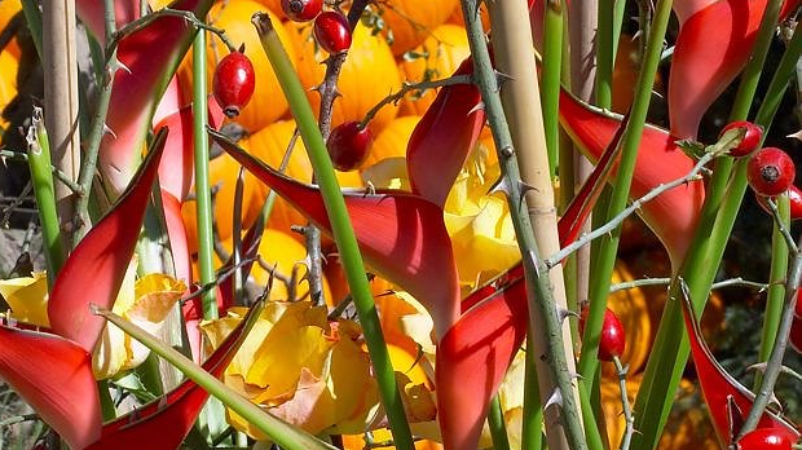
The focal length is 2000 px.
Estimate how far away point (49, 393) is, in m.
0.837
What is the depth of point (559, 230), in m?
0.864
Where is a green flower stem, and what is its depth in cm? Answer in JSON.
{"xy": [375, 353], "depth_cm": 83.1}
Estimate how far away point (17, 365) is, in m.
0.829
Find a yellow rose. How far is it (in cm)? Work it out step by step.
Pixel: (300, 367)
Endpoints: (210, 321), (374, 406)
Span in the image = √((374 − 210)² + (406 − 321)²) = 185 px
Physical span ≈ 8.4 cm
Depth = focal length × physical span ÷ span in the image = 2000 × 8.4 ÷ 185 = 90.8 cm
